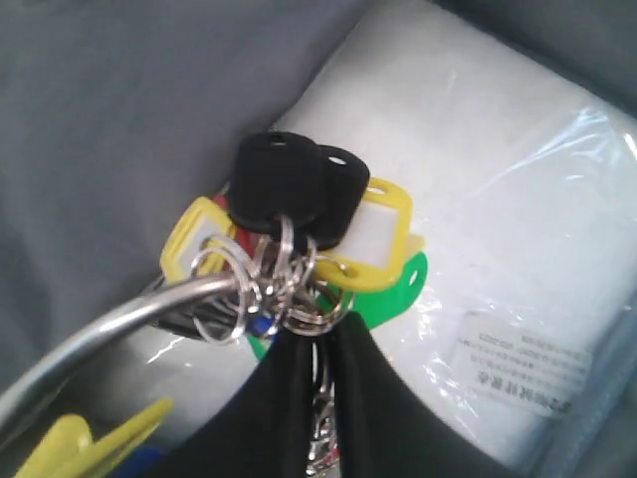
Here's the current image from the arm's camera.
estimated depth of the spot at [356, 460] (cm): 6.2
the spot at [622, 235] z distance from camera (cm): 20.8
depth to the spot at [529, 114] (cm): 21.6
the spot at [229, 121] to the spot at [489, 374] dist (cm): 14.9
the spot at [489, 374] depth from viewpoint (cm): 20.6
the spot at [611, 296] distance from lens (cm): 20.3
depth to the spot at [229, 121] (cm): 19.3
lens-to-spot at [466, 162] distance (cm): 21.3
